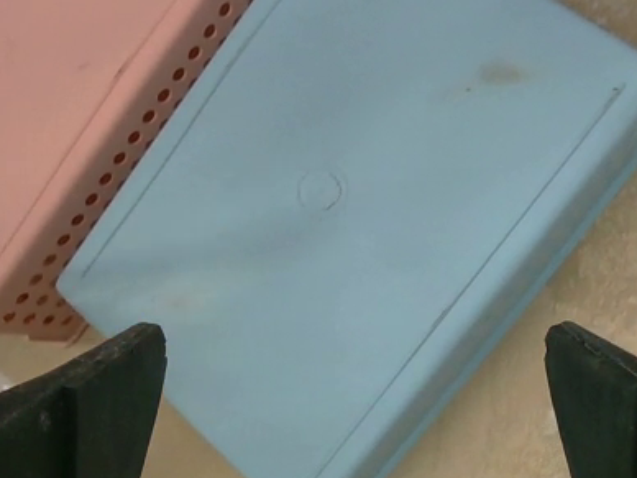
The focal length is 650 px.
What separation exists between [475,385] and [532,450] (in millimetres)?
47

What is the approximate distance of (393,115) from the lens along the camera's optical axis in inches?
12.04

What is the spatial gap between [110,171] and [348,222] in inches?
6.18

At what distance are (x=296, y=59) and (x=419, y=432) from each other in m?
0.208

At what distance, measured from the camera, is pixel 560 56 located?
0.281 m

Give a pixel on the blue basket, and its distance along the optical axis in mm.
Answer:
(348, 194), 309 mm

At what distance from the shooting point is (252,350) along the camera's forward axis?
12.45 inches

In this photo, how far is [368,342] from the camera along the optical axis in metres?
0.297

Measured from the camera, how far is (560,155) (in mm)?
276

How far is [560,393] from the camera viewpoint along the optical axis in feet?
0.446

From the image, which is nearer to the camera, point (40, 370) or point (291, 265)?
point (291, 265)

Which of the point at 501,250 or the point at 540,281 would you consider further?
the point at 540,281

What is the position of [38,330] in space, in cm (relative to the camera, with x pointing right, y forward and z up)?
(-18.0, 42.2, -5.9)

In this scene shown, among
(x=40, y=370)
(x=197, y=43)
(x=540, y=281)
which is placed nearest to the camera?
(x=540, y=281)

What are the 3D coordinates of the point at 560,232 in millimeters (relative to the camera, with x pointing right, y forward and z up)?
(115, 300, 3)

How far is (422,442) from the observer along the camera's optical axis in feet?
1.193

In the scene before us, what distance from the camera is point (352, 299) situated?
30.2 centimetres

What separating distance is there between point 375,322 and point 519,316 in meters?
0.102
